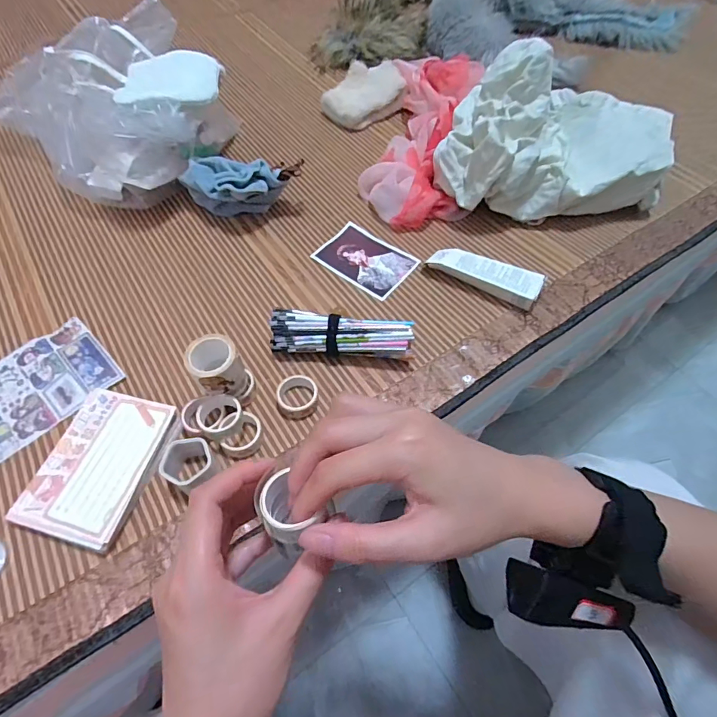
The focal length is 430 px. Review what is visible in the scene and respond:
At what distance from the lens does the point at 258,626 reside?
20.6cm

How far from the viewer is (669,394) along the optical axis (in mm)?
958

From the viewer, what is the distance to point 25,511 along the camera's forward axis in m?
0.332

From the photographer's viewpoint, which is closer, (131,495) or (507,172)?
(131,495)

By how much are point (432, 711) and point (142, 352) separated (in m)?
0.662

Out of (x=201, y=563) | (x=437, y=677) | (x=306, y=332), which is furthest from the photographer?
(x=437, y=677)

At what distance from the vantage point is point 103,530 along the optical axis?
0.323 meters

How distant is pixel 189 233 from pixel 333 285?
0.666ft

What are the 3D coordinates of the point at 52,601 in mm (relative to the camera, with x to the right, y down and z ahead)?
(-220, 175, 309)

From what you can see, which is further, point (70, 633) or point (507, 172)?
point (507, 172)

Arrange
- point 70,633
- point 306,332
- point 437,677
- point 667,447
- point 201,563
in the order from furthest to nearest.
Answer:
1. point 667,447
2. point 437,677
3. point 306,332
4. point 70,633
5. point 201,563

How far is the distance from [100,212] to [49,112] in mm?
123

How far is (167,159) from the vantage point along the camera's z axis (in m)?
0.495

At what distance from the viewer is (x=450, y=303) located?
0.464m

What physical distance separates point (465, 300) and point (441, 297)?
0.026m

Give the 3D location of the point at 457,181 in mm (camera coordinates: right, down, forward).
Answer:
(116, -207, 502)

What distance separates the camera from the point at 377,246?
0.513 metres

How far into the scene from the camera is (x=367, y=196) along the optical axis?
0.560 m

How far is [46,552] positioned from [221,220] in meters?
0.390

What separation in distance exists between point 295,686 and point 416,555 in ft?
2.015

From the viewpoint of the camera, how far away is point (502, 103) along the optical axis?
1.608ft

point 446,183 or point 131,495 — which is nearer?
point 131,495

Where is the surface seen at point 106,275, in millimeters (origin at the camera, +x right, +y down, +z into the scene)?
(-289, -96, 493)
